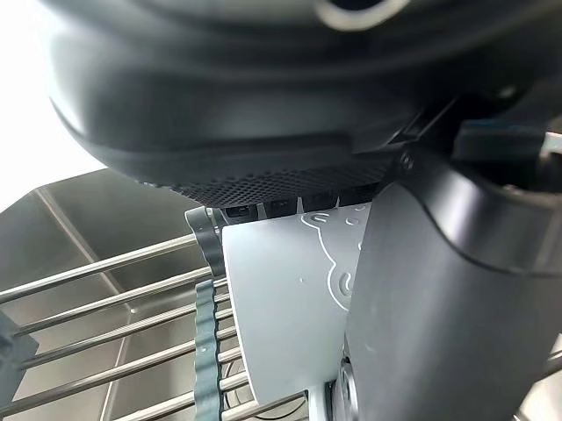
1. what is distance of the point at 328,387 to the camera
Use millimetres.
84
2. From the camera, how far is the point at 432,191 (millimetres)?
45
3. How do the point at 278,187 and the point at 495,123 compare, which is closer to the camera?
point at 495,123
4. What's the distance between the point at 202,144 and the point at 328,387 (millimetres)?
81
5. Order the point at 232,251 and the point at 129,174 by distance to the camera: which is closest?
point at 129,174
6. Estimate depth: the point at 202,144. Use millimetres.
55
